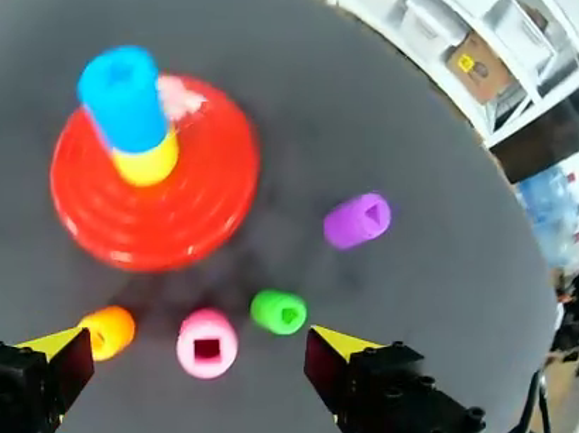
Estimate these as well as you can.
Input: What distance separates the orange cylinder at (106,329) from the camera in m? Tell me briefly.
Output: 0.147 metres.
Input: When you look at this photo, can you tell me which of the two, the green cylinder at (278,310) or the purple cylinder at (356,220), is positioned farther away from the camera that took it? Tell me briefly.
Output: Looks like the purple cylinder.
Input: Quick one: depth of the surface at (185,188) in m? Tell me briefly.
Output: Close to 0.210 metres.
